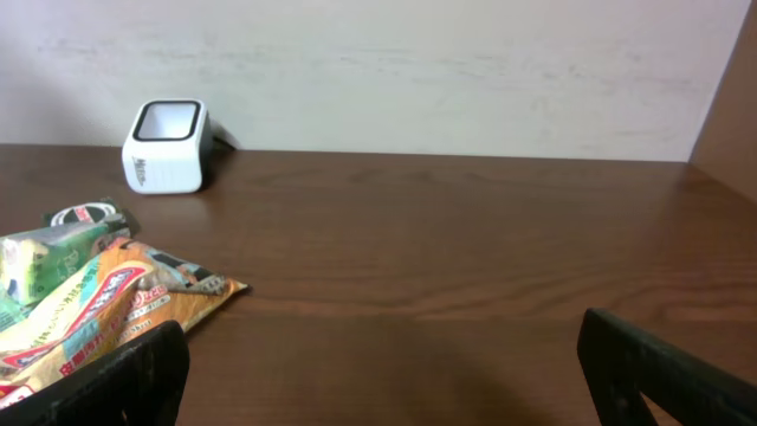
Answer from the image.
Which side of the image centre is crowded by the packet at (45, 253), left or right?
Left.
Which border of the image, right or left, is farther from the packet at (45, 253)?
Right.
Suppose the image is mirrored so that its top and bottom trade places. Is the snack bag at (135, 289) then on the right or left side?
Left.
